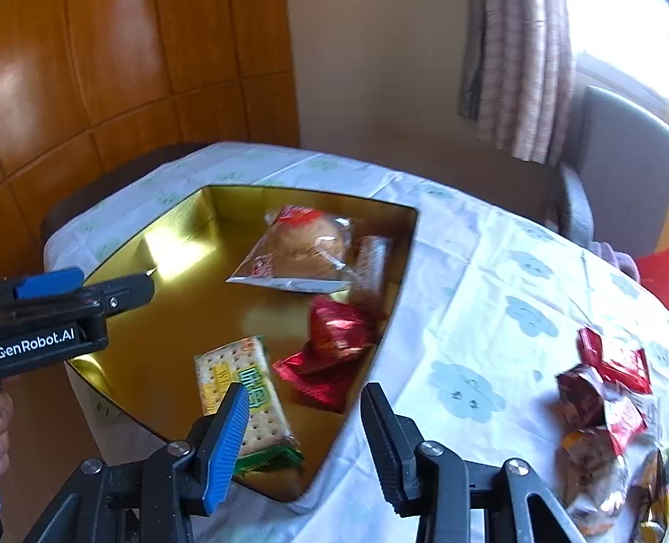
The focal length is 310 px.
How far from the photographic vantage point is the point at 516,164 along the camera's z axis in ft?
3.561

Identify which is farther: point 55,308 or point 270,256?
point 270,256

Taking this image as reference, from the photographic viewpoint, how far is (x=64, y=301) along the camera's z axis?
0.277 ft

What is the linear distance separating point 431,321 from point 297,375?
0.425 feet

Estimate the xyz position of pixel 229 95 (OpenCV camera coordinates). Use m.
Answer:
(-0.491, -0.902, 1.275)

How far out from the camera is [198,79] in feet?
3.612

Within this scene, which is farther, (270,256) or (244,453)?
(270,256)

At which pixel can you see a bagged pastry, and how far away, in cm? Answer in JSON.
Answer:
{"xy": [301, 255], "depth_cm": 25.6}

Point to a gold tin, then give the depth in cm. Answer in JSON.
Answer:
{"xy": [113, 270], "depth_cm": 26.2}

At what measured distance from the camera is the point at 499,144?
0.890 m

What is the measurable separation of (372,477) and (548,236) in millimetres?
419

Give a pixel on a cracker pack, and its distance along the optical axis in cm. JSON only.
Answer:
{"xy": [268, 421], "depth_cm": 16.2}

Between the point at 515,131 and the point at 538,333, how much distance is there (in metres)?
0.872

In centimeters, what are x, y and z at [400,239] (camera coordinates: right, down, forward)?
(7.0, -3.5, 31.6)

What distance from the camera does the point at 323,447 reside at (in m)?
0.171

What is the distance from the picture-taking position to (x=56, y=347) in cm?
7.4

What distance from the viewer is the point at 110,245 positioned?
1.230 ft

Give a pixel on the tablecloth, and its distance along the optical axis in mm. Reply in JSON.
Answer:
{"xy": [470, 319], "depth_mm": 259}

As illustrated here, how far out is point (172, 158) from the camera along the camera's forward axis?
72.2 cm

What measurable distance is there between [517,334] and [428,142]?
4.249 feet

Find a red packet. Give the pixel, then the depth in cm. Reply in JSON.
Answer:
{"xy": [336, 349], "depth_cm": 19.9}

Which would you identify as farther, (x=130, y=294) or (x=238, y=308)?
(x=238, y=308)
